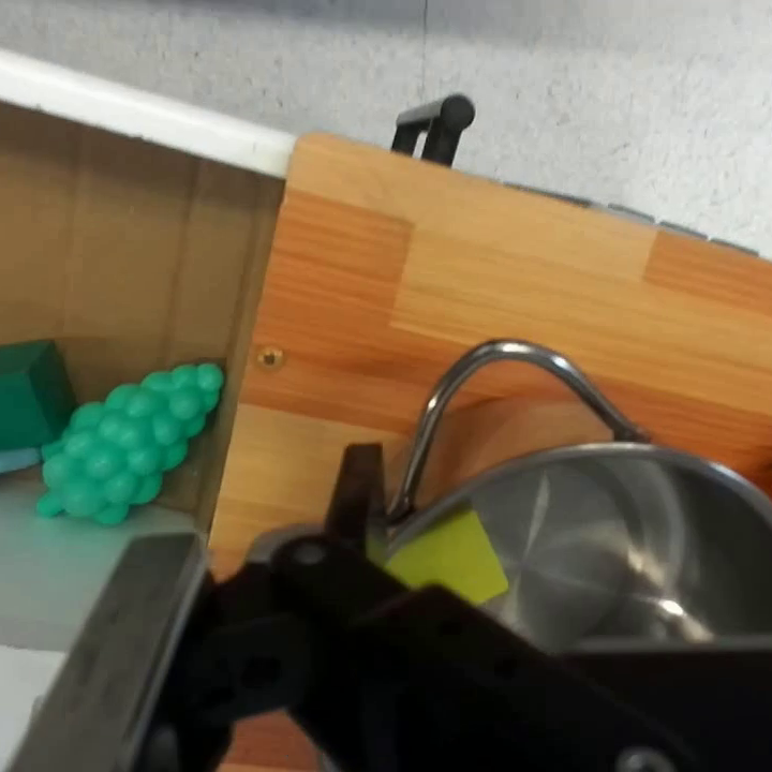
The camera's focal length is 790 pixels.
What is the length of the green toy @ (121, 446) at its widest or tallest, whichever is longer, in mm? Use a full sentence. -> The maximum extent of the green toy @ (121, 446) is roughly 70 mm.
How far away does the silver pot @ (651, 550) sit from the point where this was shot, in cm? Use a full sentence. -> The silver pot @ (651, 550) has a depth from the camera of 22.0 cm.
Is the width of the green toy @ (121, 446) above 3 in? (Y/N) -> N
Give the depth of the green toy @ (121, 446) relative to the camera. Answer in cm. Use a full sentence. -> In this image, the depth of the green toy @ (121, 446) is roughly 28.8 cm.
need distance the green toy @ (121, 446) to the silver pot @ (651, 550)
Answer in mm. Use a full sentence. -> The estimated distance from the silver pot @ (651, 550) to the green toy @ (121, 446) is 192 mm.
